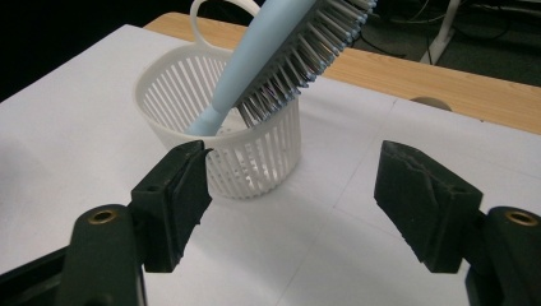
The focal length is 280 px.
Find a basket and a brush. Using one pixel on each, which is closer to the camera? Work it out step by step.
Basket: at (253, 158), depth ≈ 20.4 cm
Brush: at (301, 31), depth ≈ 12.1 cm
Comparison: 12.1 < 20.4
Closer: brush
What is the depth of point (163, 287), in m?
0.212
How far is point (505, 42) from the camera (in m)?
1.353
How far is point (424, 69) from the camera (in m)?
0.351
